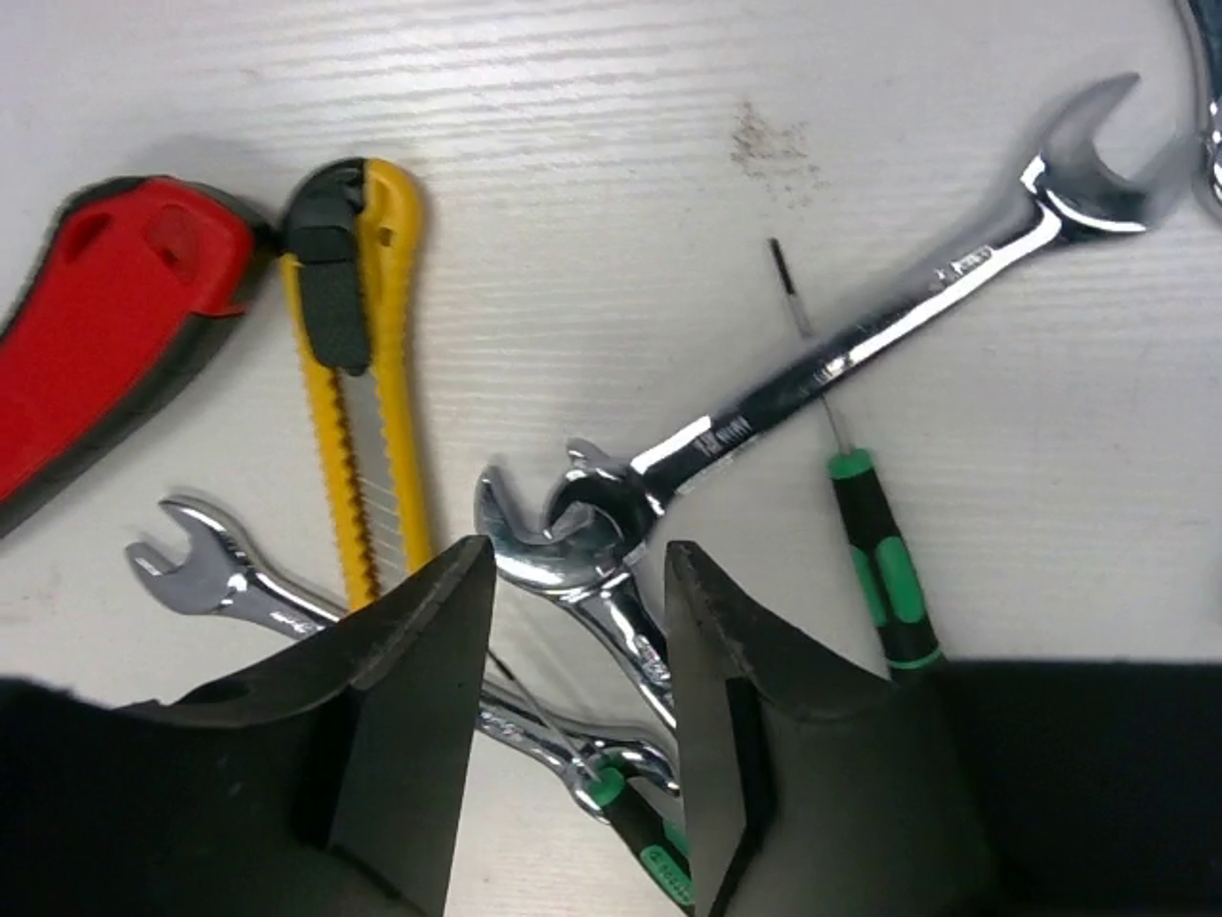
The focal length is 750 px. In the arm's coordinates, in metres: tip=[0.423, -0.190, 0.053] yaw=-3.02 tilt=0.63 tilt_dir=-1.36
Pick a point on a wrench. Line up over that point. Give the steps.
Wrench: pixel (1066, 199)
Going straight down, the gripper lands at: (587, 515)
Gap right in the image ≈ 0.095 m
Gap up in the image ≈ 0.070 m
Image right, in the arm's axes = (cos(yaw), sin(yaw)) = (cos(-3.02), sin(-3.02)) = (-0.993, -0.121)
Image up, in the arm's axes = (-sin(yaw), cos(yaw)) = (0.121, -0.993)
Move = gap right × image right + gap up × image up = 0.095 × (-0.993, -0.121) + 0.070 × (0.121, -0.993) = (-0.086, -0.081) m
Target = tip + move = (0.423, -0.190) + (-0.086, -0.081) = (0.337, -0.271) m
Length of the move = √((-0.086)² + (-0.081)²) = 0.118 m
Lined up before the move (within 0.02 m)? 0.118 ≥ 0.02, so no
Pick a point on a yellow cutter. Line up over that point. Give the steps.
Yellow cutter: pixel (354, 220)
Going straight down, the gripper lands at: (587, 515)
Gap right in the image ≈ -0.048 m
Gap up in the image ≈ 0.065 m
Image right, in the arm's axes = (cos(yaw), sin(yaw)) = (cos(-3.02), sin(-3.02)) = (-0.993, -0.121)
Image up, in the arm's axes = (-sin(yaw), cos(yaw)) = (0.121, -0.993)
Move = gap right × image right + gap up × image up = -0.048 × (-0.993, -0.121) + 0.065 × (0.121, -0.993) = (0.056, -0.059) m
Target = tip + move = (0.423, -0.190) + (0.056, -0.059) = (0.479, -0.249) m
Length of the move = √(0.056² + (-0.059)²) = 0.081 m
Lined up before the move (within 0.02 m)? 0.081 ≥ 0.02, so no
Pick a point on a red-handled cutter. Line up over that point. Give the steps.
Red-handled cutter: pixel (142, 281)
Going straight down, the gripper lands at: (587, 515)
Gap right in the image ≈ -0.091 m
Gap up in the image ≈ 0.052 m
Image right, in the arm's axes = (cos(yaw), sin(yaw)) = (cos(-3.02), sin(-3.02)) = (-0.993, -0.121)
Image up, in the arm's axes = (-sin(yaw), cos(yaw)) = (0.121, -0.993)
Move = gap right × image right + gap up × image up = -0.091 × (-0.993, -0.121) + 0.052 × (0.121, -0.993) = (0.097, -0.041) m
Target = tip + move = (0.423, -0.190) + (0.097, -0.041) = (0.520, -0.231) m
Length of the move = √(0.097² + (-0.041)²) = 0.105 m
Lined up before the move (within 0.02 m)? 0.105 ≥ 0.02, so no
